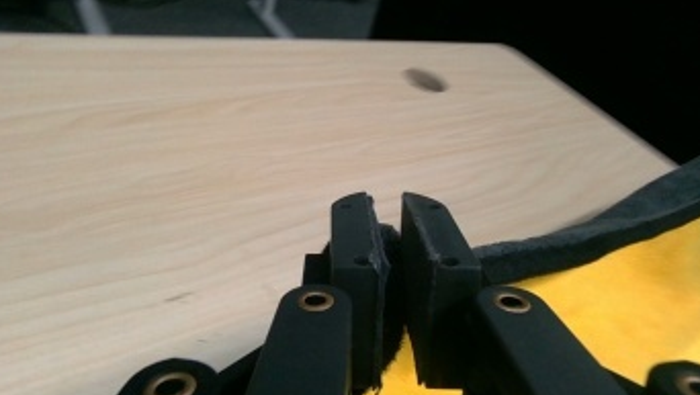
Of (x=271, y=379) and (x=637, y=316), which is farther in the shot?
(x=637, y=316)

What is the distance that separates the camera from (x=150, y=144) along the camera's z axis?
11.28 inches

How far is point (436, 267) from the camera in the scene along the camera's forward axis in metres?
0.076

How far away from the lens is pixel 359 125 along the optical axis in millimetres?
382

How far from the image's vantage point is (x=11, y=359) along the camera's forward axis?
0.570 ft

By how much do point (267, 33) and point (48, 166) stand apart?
6.458ft

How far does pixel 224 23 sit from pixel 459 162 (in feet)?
6.245

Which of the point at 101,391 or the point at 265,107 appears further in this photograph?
the point at 265,107

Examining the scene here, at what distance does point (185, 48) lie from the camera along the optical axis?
1.269 ft

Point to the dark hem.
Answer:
(619, 226)

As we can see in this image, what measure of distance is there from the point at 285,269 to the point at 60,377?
11.3 cm

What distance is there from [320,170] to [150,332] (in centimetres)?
16.1

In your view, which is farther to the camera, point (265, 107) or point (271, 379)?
point (265, 107)

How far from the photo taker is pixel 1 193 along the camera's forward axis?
226 millimetres

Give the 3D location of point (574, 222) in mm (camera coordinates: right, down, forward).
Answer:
(189, 21, 375)

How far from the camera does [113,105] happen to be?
0.303 metres

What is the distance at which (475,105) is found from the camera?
486mm

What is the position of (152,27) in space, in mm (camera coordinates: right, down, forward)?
(-799, -688, 1787)
